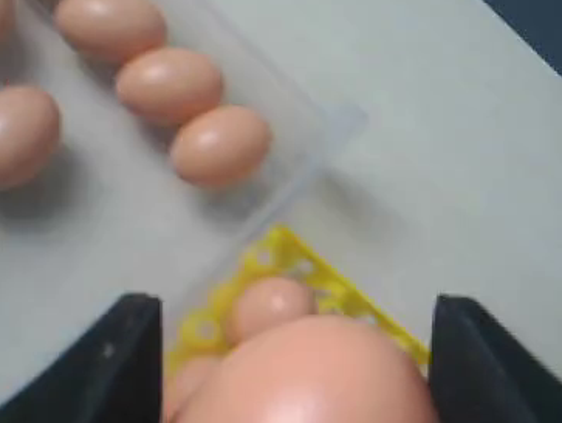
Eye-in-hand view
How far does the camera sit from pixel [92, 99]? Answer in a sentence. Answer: The distance from the camera to pixel [92, 99] is 43.5 centimeters.
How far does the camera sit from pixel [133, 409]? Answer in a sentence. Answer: The distance from the camera to pixel [133, 409] is 10.4 centimeters.
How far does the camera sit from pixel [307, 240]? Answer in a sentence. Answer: The distance from the camera to pixel [307, 240] is 46.1 centimeters.
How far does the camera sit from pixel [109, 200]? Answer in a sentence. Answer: The distance from the camera to pixel [109, 200] is 42.1 centimeters.
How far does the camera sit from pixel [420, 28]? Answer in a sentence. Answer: The distance from the camera to pixel [420, 28] is 55.3 centimeters.
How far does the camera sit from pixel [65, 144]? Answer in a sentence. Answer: The distance from the camera to pixel [65, 144] is 42.2 centimeters.
